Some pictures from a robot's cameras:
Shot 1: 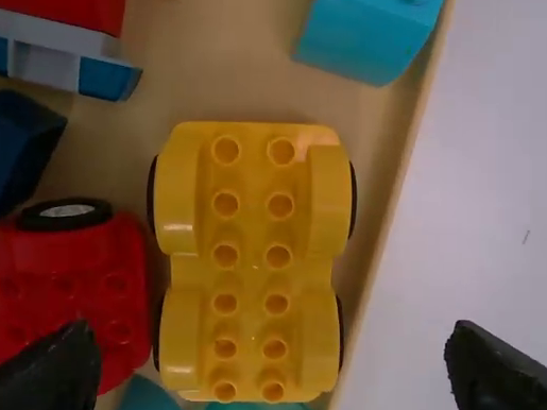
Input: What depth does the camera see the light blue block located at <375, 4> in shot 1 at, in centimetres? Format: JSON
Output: {"result_cm": 10.7}
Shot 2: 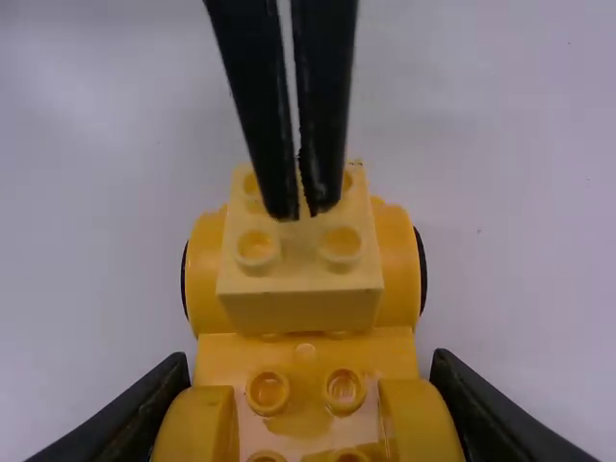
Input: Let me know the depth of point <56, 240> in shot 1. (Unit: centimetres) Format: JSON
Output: {"result_cm": 11.7}
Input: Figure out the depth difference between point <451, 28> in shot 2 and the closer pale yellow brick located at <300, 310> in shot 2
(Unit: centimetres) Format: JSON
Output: {"result_cm": 11.9}
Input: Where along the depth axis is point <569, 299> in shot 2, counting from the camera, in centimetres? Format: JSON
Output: {"result_cm": 11.3}
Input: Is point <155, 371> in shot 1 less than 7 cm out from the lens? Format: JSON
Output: {"result": false}
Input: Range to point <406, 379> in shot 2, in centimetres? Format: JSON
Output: {"result_cm": 8.3}
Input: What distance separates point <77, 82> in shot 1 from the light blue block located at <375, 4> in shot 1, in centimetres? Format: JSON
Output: {"result_cm": 8.8}
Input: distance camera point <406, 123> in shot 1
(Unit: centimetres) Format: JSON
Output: {"result_cm": 14.1}
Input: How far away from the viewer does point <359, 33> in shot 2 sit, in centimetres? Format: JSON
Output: {"result_cm": 19.8}
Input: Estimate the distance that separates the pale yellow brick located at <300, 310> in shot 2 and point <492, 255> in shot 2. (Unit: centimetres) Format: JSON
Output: {"result_cm": 7.7}
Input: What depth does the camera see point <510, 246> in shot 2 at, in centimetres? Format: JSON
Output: {"result_cm": 12.4}
